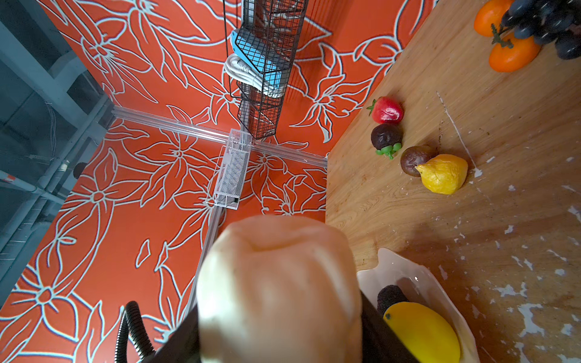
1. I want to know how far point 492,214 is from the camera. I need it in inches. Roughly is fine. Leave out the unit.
10
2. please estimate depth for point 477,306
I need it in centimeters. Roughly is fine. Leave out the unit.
25
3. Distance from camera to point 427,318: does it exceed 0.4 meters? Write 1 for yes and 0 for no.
0
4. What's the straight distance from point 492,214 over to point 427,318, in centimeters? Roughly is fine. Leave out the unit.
14
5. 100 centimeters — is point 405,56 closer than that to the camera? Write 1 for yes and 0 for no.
1
